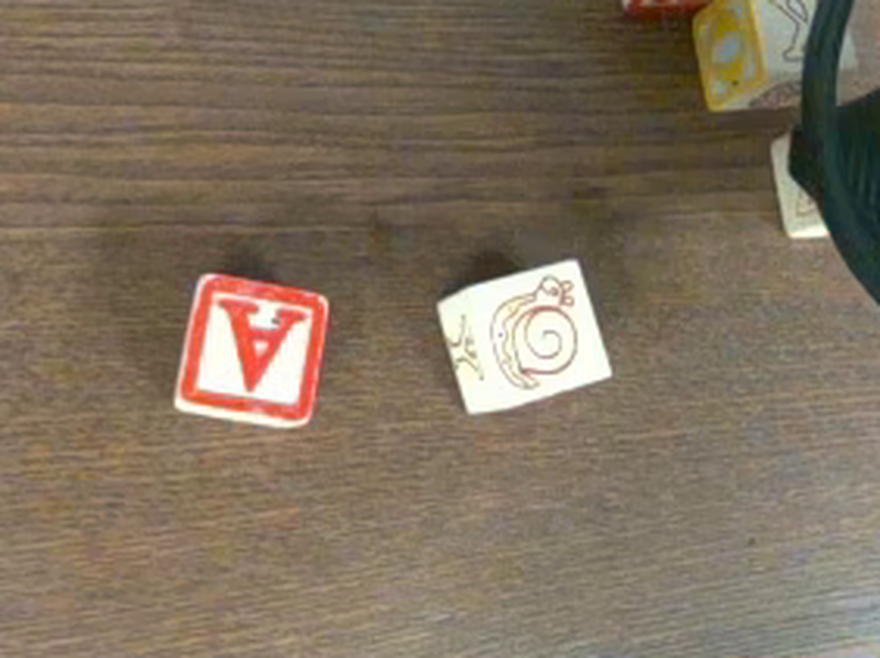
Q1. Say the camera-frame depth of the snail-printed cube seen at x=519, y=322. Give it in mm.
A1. 244

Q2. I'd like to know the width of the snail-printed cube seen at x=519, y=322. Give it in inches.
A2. 1.4

